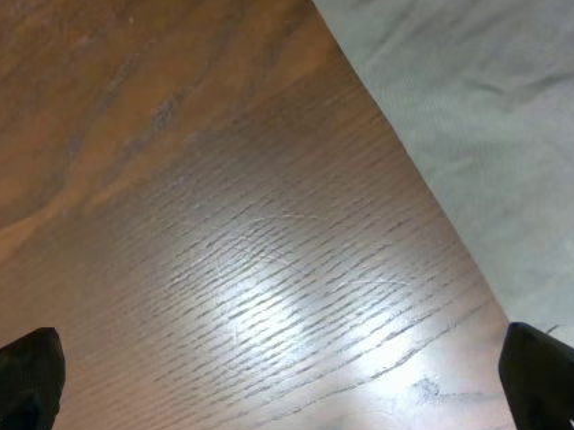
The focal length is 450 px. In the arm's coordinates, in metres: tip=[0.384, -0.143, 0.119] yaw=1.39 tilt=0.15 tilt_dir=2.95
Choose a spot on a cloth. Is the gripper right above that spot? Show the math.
Cloth: at (536, 58)
Spot straight below the gripper: (279, 198)
Gap right in the image ≈ 0.113 m
Gap up in the image ≈ 0.066 m
Image right, in the arm's axes = (cos(yaw), sin(yaw)) = (cos(1.39), sin(1.39)) = (0.180, 0.984)
Image up, in the arm's axes = (-sin(yaw), cos(yaw)) = (-0.984, 0.180)
Move = gap right × image right + gap up × image up = 0.113 × (0.180, 0.984) + 0.066 × (-0.984, 0.180) = (-0.045, 0.123) m
Goal = tip + move = (0.384, -0.143) + (-0.045, 0.123) = (0.339, -0.020) m
Distance to move = √((-0.045)² + 0.123²) = 0.131 m
Lined up (within 0.02 m)? 0.131 ≥ 0.02, so no
